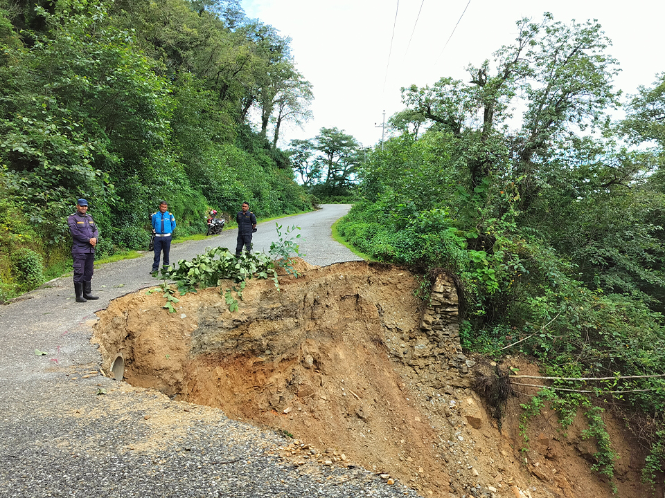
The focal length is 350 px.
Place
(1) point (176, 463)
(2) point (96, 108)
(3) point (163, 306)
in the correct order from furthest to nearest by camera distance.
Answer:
(2) point (96, 108) > (3) point (163, 306) > (1) point (176, 463)

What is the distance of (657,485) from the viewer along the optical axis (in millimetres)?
6869

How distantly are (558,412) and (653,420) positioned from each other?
4.85ft

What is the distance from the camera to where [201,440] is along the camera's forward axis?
3010 mm

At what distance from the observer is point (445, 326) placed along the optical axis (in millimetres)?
7780

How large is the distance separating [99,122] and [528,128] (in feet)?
40.6

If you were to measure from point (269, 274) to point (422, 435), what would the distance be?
424cm

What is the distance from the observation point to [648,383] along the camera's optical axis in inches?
279

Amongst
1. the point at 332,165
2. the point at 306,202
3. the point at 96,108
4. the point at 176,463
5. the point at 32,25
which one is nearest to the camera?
the point at 176,463

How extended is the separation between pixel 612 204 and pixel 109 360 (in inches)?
505

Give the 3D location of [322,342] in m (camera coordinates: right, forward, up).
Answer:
(-0.23, 7.30, -1.93)

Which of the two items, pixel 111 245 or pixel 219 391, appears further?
pixel 111 245

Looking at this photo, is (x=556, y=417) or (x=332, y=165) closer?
(x=556, y=417)

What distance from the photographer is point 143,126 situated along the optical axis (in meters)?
10.8

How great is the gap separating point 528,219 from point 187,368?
9718 millimetres

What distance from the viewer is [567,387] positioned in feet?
24.8

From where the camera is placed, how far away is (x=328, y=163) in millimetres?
47734

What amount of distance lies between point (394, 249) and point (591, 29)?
25.5ft

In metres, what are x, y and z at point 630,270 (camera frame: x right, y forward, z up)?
(9.25, 11.44, -0.68)

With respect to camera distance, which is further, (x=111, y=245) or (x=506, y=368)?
(x=111, y=245)

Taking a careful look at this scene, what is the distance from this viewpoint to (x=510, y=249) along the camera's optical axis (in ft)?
26.6

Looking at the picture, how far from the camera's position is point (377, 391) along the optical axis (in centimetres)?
705

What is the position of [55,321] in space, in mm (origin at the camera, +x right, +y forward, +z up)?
(-4304, 5266, -1118)
